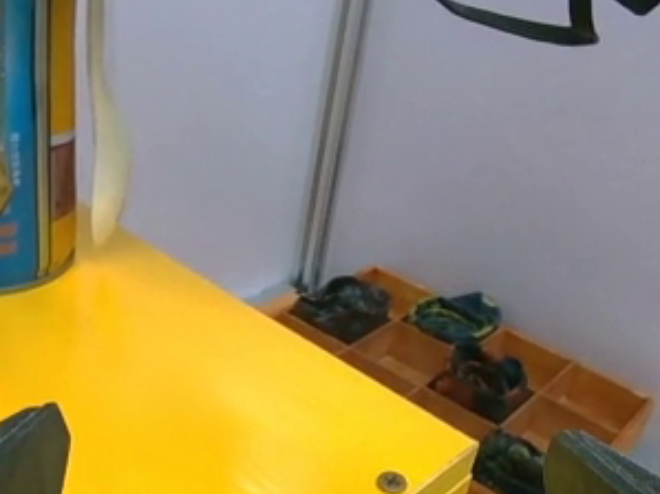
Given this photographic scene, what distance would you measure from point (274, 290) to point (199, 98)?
0.979 feet

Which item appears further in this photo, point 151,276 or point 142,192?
point 142,192

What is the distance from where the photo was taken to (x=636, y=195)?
2.701 ft

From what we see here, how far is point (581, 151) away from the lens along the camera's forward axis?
84.7 centimetres

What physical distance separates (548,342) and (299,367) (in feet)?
2.282

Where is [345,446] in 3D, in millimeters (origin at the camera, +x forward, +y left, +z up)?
(236, -4, -56)

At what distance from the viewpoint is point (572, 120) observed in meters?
0.844

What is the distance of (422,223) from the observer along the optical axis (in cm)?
97.5

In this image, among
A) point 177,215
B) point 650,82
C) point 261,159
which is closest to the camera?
point 650,82

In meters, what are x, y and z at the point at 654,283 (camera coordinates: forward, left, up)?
(0.833, -0.311, -0.036)

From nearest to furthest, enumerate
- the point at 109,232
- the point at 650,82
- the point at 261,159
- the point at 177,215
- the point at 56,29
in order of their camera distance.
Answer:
the point at 56,29, the point at 109,232, the point at 650,82, the point at 177,215, the point at 261,159

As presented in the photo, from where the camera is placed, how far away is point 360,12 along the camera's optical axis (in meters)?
0.938

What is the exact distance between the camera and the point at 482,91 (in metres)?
0.893

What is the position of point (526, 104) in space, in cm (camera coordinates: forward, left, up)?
(86.8, -19.2, 13.8)

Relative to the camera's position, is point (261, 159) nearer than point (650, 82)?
No

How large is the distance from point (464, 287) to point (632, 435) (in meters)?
0.242

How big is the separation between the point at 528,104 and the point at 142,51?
0.373 meters

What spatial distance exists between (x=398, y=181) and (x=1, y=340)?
0.755 m

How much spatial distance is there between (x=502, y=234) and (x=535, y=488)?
0.315 m

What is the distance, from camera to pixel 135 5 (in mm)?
736

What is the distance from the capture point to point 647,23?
0.782m

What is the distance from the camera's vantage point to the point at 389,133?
971 millimetres
